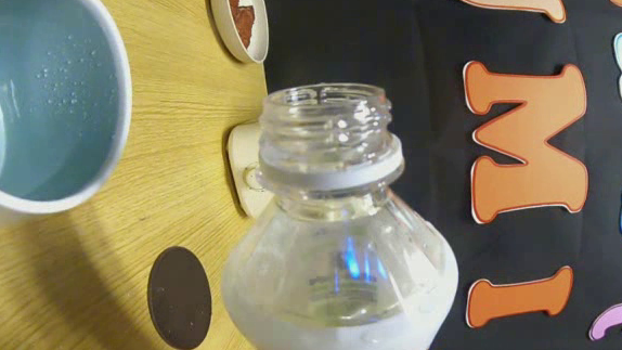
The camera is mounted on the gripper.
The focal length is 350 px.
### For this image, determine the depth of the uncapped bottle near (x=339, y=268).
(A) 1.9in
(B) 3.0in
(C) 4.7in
(B) 3.0in

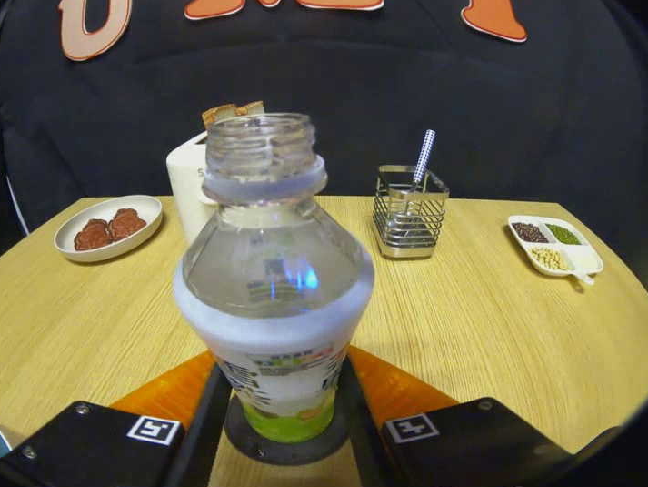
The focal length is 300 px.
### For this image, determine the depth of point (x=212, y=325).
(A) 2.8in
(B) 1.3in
(A) 2.8in

